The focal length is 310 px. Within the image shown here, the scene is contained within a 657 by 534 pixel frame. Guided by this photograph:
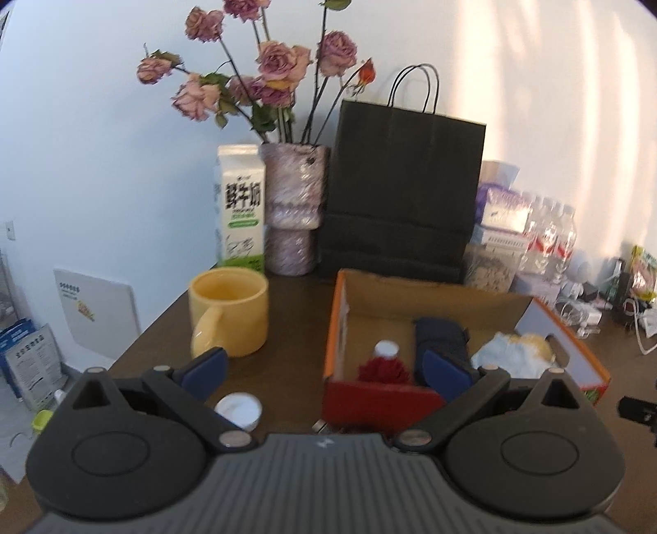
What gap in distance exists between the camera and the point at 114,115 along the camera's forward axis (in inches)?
23.02

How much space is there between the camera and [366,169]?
1.617ft

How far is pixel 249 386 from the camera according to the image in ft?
1.007

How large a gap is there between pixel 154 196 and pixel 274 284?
416 millimetres

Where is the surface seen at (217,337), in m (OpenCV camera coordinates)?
(-0.120, 0.071, 0.320)

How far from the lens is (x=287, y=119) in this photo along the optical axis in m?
0.450

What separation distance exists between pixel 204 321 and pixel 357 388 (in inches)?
6.57

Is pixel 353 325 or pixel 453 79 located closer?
pixel 353 325

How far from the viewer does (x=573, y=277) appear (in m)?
0.567

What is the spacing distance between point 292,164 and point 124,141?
509mm

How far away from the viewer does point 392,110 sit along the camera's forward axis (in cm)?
45.5

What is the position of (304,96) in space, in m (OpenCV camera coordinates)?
(-0.044, -0.353, 0.536)

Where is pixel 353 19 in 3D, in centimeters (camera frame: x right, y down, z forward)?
(5.7, -52.6, 46.8)

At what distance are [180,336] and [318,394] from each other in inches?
7.86

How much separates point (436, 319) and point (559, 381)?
351 mm

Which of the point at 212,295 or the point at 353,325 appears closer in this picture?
the point at 212,295

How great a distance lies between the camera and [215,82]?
0.380 meters

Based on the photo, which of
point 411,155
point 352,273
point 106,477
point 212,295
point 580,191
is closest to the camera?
point 106,477

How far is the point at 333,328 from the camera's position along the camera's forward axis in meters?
0.298

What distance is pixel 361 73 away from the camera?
13.20 inches

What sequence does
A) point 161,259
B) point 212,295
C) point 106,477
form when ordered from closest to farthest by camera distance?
point 106,477 < point 212,295 < point 161,259
